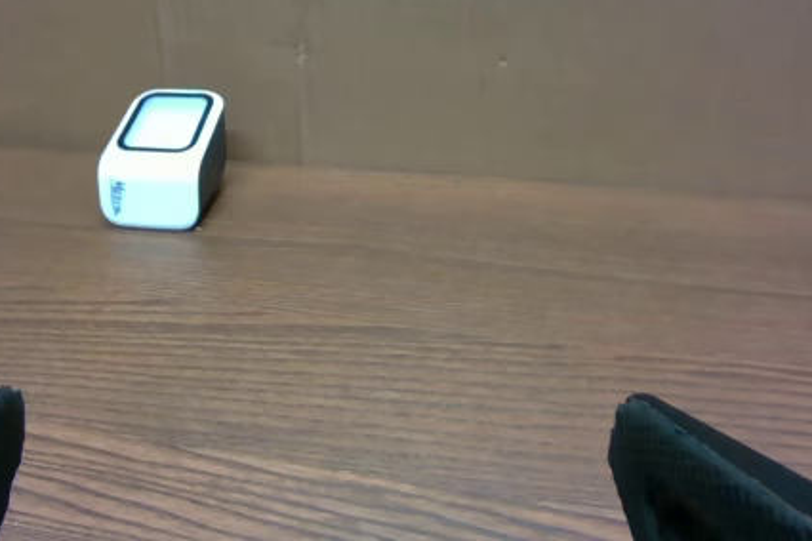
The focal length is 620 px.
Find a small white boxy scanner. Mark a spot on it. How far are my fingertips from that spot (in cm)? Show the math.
Where the fingertips would meet: pixel (316, 421), depth ≈ 9.5 cm
Small white boxy scanner: pixel (164, 153), depth ≈ 52.0 cm
Forward = object depth - fingertip depth = 52.0 - 9.5 = 42.5 cm
Right of the fingertips ≈ -12.9 cm
Down from the fingertips ≈ -6.9 cm
Total distance = √(forward² + right² + down²) = √(42.5² + (-12.9)² + (-6.9)²) = 44.9 cm
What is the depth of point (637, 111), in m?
0.558
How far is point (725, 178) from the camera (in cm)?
56.4
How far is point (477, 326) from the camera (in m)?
0.404
